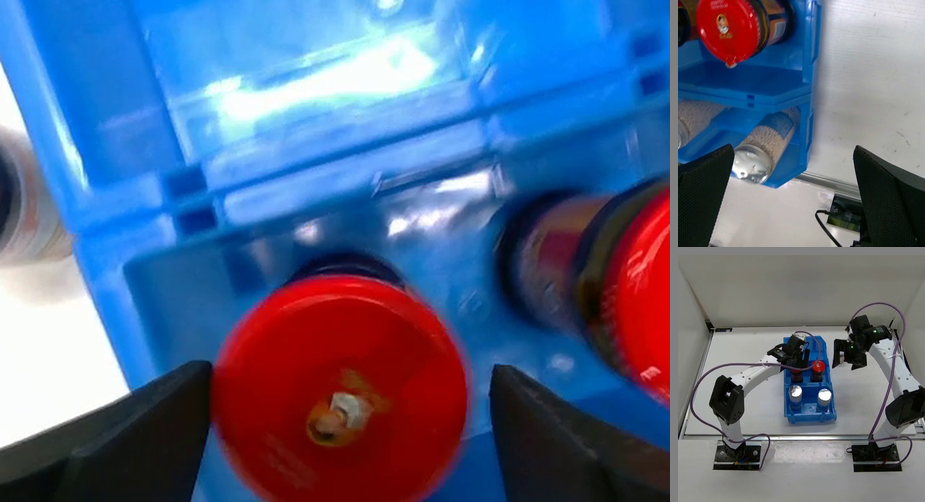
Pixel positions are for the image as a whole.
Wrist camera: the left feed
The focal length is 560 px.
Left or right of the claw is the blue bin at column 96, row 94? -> left
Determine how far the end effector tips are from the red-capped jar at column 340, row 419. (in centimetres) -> 1.6 cm
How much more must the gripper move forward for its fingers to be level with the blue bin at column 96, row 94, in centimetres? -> 8.4 cm
